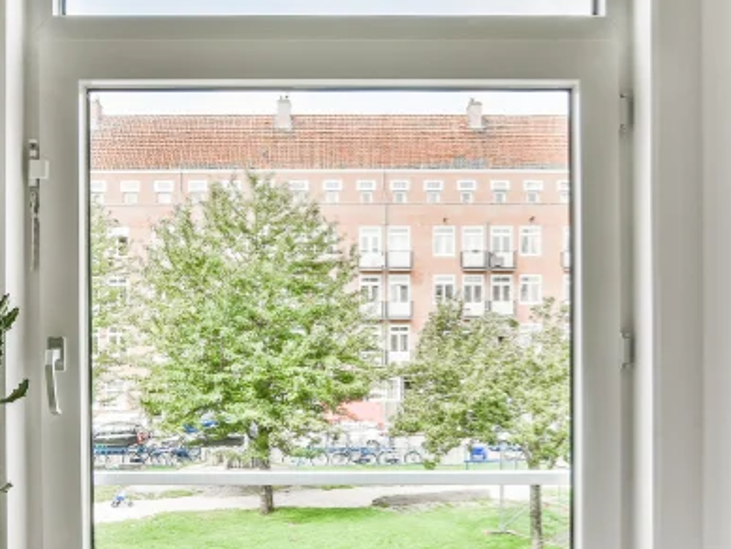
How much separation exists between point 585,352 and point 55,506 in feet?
3.41

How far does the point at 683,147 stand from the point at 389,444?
2.51 feet

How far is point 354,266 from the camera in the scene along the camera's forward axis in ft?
4.93

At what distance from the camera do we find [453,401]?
1496 mm

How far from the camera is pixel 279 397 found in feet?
4.86

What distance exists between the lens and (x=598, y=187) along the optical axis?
1516 millimetres

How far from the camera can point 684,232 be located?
1451 millimetres

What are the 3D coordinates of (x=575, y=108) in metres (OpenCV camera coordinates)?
(0.40, -0.31, 1.54)

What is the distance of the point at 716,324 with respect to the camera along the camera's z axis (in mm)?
1421

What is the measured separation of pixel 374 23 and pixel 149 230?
0.58m

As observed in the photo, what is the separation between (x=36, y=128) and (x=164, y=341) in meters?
0.46

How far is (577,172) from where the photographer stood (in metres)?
1.52

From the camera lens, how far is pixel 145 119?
1.51 m

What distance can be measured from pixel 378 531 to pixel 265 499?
23 centimetres

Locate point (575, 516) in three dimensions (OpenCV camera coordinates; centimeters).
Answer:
(40, 46, 147)

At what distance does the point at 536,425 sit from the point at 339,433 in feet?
1.25

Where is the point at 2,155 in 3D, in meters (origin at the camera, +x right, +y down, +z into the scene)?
(-0.65, -0.21, 1.40)

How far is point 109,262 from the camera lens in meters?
1.48
